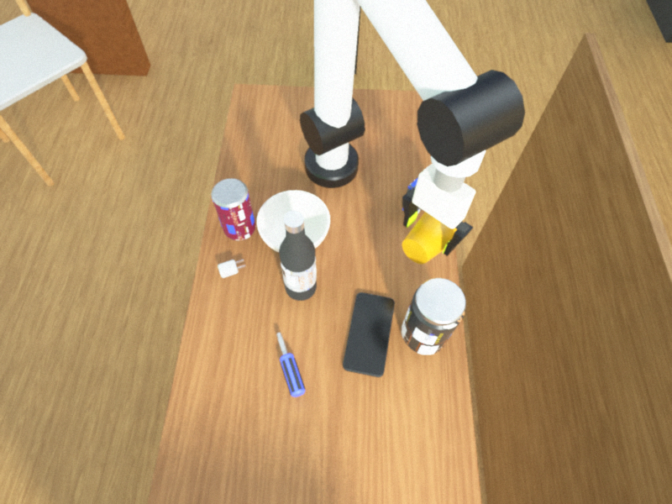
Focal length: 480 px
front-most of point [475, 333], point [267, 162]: Point [267, 162]
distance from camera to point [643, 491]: 78.8 cm
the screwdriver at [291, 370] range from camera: 80.5 cm
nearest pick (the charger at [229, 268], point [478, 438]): The charger at [229, 268]
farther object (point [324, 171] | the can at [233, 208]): Point [324, 171]
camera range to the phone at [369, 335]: 85.7 cm
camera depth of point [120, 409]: 167.2 cm
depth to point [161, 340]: 179.8 cm
